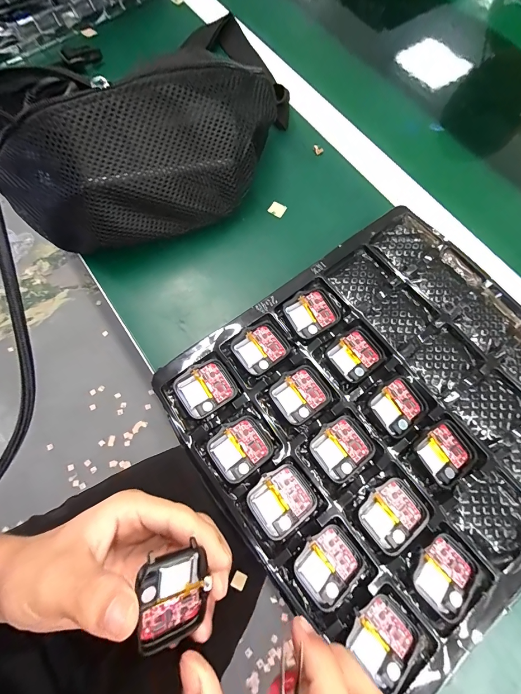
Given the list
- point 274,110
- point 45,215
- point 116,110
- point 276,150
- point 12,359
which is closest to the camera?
point 116,110

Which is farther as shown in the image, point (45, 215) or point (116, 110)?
point (45, 215)

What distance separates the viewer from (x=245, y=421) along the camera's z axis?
0.240 metres

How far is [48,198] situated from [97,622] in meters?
0.294

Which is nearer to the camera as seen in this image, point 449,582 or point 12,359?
point 449,582

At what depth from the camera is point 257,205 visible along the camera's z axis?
0.324 meters

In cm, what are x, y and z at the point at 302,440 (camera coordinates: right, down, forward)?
(3.1, 6.9, 23.2)

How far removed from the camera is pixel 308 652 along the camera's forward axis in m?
0.146

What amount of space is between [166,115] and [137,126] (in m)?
0.026

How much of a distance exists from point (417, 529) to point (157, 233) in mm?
312

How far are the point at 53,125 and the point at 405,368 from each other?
317 mm

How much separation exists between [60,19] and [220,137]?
1.098 ft

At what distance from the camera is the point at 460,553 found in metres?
0.212

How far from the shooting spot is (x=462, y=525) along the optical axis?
0.220 metres

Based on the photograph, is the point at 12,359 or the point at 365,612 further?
the point at 12,359

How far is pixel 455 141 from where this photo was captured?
0.859 metres

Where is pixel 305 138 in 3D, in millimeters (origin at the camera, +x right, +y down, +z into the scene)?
(52, -239, 362)

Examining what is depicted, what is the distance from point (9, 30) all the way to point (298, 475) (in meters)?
0.575

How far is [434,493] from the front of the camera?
0.230m

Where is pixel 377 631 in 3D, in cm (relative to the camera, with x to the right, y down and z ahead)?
(7.3, 17.8, 19.7)

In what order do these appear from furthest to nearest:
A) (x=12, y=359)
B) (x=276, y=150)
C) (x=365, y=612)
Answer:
(x=12, y=359)
(x=276, y=150)
(x=365, y=612)

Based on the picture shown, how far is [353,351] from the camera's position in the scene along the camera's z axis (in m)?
0.258

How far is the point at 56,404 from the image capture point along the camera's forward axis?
3.024 ft
